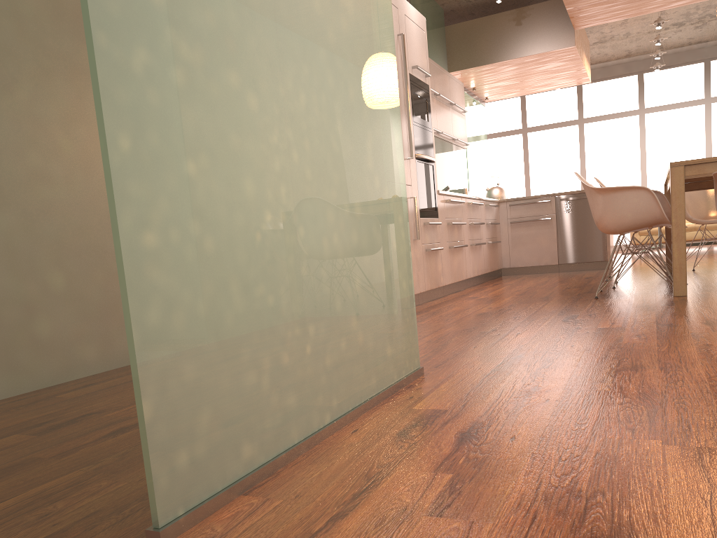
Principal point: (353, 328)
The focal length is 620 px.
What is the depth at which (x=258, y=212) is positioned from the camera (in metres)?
1.32

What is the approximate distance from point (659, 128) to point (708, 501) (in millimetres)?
11640

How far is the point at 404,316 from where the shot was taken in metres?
2.07

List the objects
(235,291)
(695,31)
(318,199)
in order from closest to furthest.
(235,291) < (318,199) < (695,31)

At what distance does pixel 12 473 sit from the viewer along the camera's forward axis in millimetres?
1486

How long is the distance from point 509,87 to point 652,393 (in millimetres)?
8410

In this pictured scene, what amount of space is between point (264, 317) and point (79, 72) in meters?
2.16

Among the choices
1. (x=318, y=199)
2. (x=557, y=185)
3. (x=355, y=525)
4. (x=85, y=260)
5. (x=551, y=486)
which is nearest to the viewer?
(x=355, y=525)

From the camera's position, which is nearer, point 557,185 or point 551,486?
point 551,486

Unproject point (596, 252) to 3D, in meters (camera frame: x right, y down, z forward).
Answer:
(2.71, -0.85, 6.89)

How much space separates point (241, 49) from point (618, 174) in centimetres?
1144

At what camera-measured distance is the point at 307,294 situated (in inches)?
58.9

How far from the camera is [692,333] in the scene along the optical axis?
2.52m

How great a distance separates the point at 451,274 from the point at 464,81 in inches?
167

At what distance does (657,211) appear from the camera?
387cm

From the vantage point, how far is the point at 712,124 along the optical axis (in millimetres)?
10550

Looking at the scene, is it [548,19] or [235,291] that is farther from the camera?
[548,19]

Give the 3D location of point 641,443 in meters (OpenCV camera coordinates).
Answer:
(0.61, 0.24, 1.31)

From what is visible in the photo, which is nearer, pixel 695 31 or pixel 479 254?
pixel 479 254

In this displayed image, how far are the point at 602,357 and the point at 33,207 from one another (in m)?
2.35

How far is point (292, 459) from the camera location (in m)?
1.40

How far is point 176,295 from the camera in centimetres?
108

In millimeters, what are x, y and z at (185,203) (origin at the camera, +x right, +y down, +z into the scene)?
(-303, -226, 1110)
